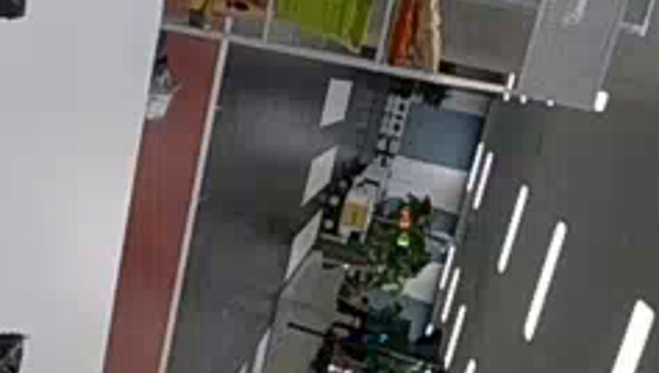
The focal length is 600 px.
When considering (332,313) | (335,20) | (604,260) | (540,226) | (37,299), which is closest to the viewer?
(37,299)

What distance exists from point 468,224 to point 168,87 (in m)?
10.758

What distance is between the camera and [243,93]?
11.892 ft

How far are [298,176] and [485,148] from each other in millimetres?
7561

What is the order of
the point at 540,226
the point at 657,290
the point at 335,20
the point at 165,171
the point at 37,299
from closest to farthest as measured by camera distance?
the point at 37,299 < the point at 335,20 < the point at 165,171 < the point at 657,290 < the point at 540,226

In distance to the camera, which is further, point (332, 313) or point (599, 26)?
point (332, 313)

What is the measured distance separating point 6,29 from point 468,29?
6.094ft

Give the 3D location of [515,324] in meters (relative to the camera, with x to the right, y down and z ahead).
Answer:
(2.158, 1.617, 7.357)

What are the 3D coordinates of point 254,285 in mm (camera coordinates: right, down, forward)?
(-670, 860, 5237)

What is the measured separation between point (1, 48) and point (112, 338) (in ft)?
8.437

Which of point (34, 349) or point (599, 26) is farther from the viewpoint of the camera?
point (599, 26)

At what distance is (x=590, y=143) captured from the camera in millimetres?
6304

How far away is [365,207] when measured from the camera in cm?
925.1

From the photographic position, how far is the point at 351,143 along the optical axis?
9401mm

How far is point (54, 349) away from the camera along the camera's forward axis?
1.557 ft

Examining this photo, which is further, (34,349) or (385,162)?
(385,162)

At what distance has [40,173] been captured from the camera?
39.3 centimetres

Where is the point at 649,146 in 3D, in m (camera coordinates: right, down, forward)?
(2.382, -0.307, 4.771)

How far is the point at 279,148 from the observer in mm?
4934

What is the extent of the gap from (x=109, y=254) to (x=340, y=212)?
341.94 inches

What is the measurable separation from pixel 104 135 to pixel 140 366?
9.613ft

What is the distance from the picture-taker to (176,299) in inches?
133.43

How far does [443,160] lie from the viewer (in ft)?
42.709
